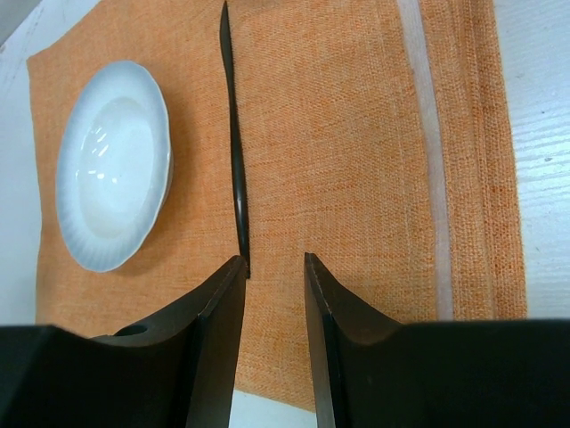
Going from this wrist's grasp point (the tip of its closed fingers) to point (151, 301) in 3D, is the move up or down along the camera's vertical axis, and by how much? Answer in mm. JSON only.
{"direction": "down", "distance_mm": 52}

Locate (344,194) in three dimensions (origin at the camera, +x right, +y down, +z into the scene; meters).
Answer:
(0.033, -0.012, 0.202)

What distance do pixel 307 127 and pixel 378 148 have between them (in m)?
0.052

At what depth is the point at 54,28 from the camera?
48.8 centimetres

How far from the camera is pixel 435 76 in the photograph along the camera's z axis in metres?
0.177

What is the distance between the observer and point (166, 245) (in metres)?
0.297

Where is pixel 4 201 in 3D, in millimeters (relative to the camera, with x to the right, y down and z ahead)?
(-443, -24, 547)

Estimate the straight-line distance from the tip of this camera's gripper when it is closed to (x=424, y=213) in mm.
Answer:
75

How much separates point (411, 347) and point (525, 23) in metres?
0.200

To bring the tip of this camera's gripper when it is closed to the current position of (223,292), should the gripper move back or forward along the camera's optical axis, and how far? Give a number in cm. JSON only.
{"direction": "back", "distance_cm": 4.9}

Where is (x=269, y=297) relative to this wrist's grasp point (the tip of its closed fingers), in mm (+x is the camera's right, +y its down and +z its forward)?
(-6, 32, 75)

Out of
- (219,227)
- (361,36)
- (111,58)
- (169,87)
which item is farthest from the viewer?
(111,58)

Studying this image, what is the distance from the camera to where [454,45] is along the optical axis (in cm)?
17.4

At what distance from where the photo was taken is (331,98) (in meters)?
0.212

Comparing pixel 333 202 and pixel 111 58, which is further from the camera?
pixel 111 58

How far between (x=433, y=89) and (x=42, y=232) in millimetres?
448

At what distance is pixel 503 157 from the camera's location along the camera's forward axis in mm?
164

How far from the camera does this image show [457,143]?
6.54 inches

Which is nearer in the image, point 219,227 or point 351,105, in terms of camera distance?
point 351,105

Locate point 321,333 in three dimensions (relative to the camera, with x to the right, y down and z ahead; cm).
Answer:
(0.7, 2.5, 7.4)

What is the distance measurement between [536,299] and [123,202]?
0.317m

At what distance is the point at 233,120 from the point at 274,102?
0.038 meters

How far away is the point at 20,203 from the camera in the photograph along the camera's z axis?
510 millimetres

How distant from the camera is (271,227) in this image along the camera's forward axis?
0.234 m

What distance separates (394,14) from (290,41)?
0.069m

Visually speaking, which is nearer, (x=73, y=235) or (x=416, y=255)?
(x=416, y=255)

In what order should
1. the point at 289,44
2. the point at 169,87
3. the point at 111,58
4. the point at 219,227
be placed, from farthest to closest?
the point at 111,58 > the point at 169,87 > the point at 219,227 > the point at 289,44
